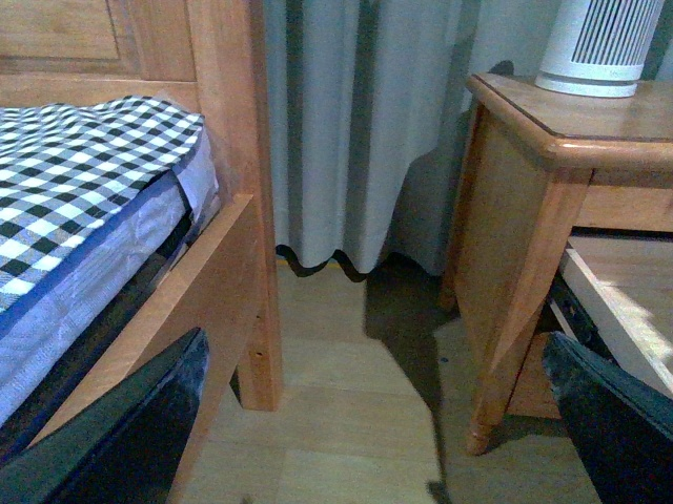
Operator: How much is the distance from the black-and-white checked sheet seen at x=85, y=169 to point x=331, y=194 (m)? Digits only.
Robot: 0.637
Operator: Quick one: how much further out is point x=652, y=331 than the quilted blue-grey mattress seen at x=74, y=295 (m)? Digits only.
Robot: 0.194
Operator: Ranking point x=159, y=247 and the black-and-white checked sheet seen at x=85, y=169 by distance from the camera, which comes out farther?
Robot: point x=159, y=247
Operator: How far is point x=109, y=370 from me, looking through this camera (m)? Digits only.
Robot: 0.245
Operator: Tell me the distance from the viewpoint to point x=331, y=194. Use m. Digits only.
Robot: 0.899
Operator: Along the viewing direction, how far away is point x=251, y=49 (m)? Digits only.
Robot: 0.402
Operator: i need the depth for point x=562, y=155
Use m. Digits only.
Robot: 0.361
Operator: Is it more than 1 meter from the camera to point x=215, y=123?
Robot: Nope.
